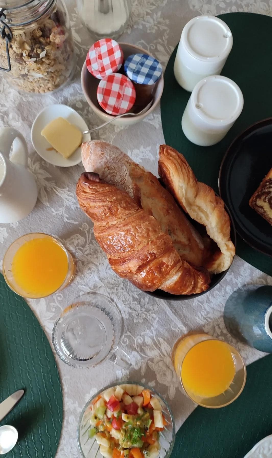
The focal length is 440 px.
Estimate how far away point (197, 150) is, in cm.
55.1
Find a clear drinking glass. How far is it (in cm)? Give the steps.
Location: (89, 332)
Edges: (75, 366), (104, 296)
Size in pixels = √((104 - 75)² + (366 - 296)²) = 76 px
True size ≈ 9.3 cm
Depth = focal length × true size / size in pixels = 440 × 9.3 / 76 = 53.8 cm
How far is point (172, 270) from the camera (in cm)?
43.2
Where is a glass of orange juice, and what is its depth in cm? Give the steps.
Location: (208, 370)
Edges: (179, 339), (236, 398)
Size in pixels = √((236 - 179)² + (398 - 339)²) = 82 px
True size ≈ 9.8 cm
Depth = focal length × true size / size in pixels = 440 × 9.8 / 82 = 52.6 cm
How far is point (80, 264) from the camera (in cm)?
54.4
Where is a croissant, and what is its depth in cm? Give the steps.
Location: (136, 240)
Edges: (78, 181), (189, 293)
Size in pixels = √((189 - 78)² + (293 - 181)²) = 158 px
True size ≈ 15.5 cm
Depth = focal length × true size / size in pixels = 440 × 15.5 / 158 = 43.2 cm
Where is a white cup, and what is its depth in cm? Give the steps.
Location: (202, 50)
Edges: (182, 86), (218, 19)
Size in pixels = √((218 - 182)² + (86 - 19)²) = 76 px
True size ≈ 8.7 cm
Depth = focal length × true size / size in pixels = 440 × 8.7 / 76 = 50.4 cm
